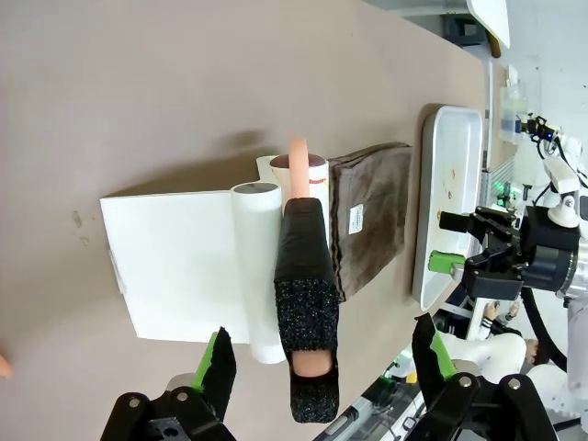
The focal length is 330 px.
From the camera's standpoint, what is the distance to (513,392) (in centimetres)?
7.4

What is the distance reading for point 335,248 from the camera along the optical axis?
0.35 meters

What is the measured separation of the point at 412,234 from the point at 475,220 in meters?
0.15

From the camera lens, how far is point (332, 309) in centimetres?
10.9

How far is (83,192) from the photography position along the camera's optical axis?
0.560 ft

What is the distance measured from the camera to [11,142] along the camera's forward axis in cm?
13.1

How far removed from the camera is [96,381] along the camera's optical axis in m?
0.20

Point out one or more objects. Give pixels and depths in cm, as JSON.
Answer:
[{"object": "black sandal", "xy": [307, 311], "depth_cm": 10.9}]

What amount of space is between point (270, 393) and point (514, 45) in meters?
3.64

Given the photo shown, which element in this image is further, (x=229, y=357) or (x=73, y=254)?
(x=73, y=254)

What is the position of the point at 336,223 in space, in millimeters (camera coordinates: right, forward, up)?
(43, 336, 2)

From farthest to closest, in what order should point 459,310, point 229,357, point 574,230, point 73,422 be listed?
point 459,310
point 574,230
point 73,422
point 229,357

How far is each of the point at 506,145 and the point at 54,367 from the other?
2.39 m

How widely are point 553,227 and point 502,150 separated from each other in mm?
1849

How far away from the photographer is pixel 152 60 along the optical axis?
0.18 metres

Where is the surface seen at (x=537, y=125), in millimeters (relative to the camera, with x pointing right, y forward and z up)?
(1329, 1421, 548)

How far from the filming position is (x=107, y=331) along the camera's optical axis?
0.650 ft

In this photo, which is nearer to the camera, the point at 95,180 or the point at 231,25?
the point at 95,180
